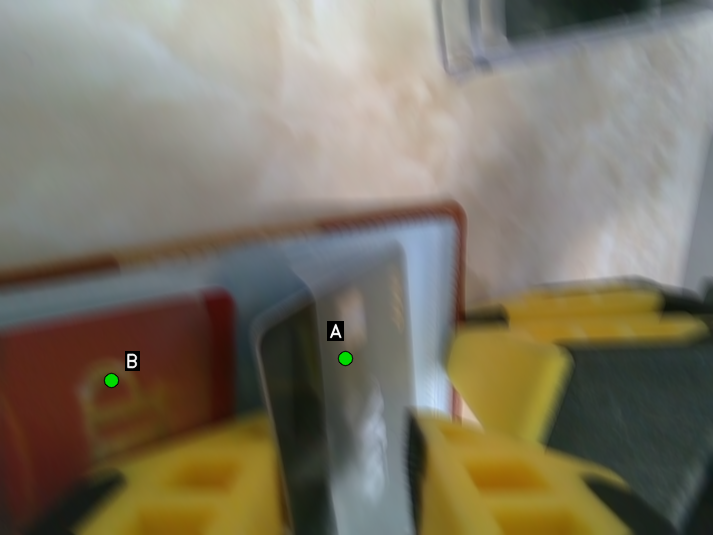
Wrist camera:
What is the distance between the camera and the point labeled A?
9.4 centimetres

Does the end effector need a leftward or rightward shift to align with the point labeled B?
Left

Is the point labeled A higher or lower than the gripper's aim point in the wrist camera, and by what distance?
1.4 centimetres up

